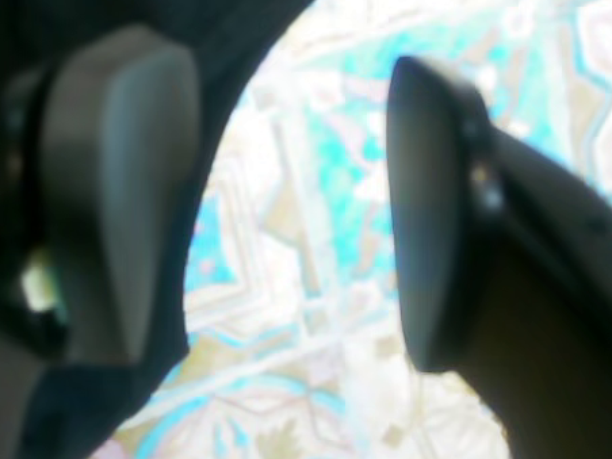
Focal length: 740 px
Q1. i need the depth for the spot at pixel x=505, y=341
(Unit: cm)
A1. 8.9

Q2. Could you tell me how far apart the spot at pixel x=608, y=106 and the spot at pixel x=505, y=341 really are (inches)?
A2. 7.9

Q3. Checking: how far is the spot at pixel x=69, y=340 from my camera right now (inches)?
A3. 4.0

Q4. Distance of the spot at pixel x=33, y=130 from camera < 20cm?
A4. yes

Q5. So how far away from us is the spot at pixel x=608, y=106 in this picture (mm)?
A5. 262

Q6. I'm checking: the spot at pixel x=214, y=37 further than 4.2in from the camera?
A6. yes

